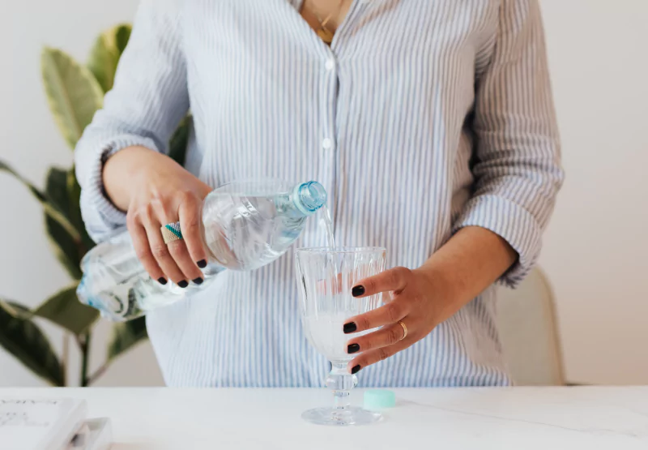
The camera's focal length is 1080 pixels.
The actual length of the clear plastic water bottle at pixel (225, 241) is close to 0.278 m.
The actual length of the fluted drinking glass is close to 0.157 m.
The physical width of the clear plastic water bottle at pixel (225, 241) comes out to 0.074 m.
